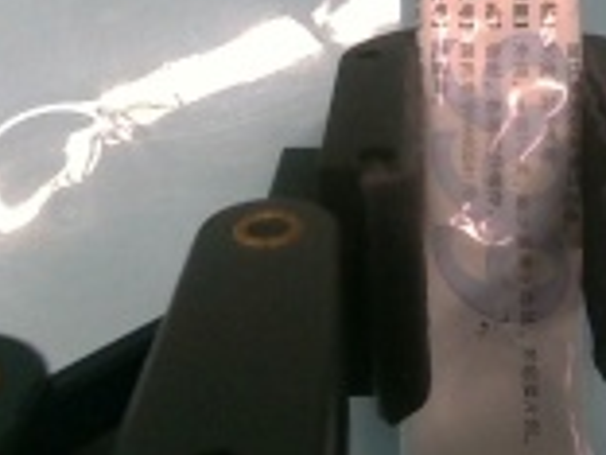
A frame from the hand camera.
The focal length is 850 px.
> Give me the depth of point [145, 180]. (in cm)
roughly 11.2 centimeters
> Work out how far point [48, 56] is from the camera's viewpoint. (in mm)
roughly 113 millimeters
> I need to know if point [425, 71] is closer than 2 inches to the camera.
no
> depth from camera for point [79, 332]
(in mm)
roughly 114 millimeters
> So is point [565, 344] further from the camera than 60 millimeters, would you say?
yes
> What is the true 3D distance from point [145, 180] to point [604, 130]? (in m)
roughly 0.058 meters
